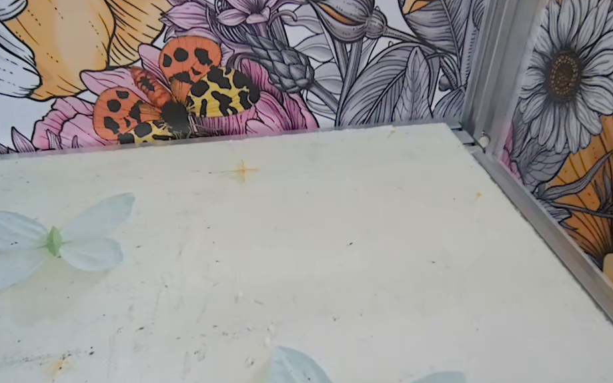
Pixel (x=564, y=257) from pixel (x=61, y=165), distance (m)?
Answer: approx. 0.389 m
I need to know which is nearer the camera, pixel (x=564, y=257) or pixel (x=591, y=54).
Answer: pixel (x=564, y=257)
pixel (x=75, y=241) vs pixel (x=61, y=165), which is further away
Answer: pixel (x=61, y=165)
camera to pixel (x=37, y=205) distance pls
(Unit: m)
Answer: approx. 0.342 m
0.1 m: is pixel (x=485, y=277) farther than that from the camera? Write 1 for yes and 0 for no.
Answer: 1
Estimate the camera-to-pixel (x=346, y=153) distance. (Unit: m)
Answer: approx. 0.399 m
